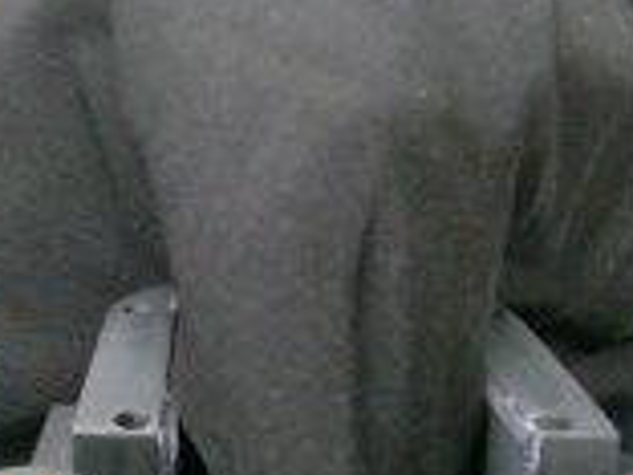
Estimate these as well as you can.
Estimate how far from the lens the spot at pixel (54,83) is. 3.8 inches
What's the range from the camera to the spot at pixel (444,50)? 3.3 inches
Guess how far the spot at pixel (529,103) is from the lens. 3.5 inches
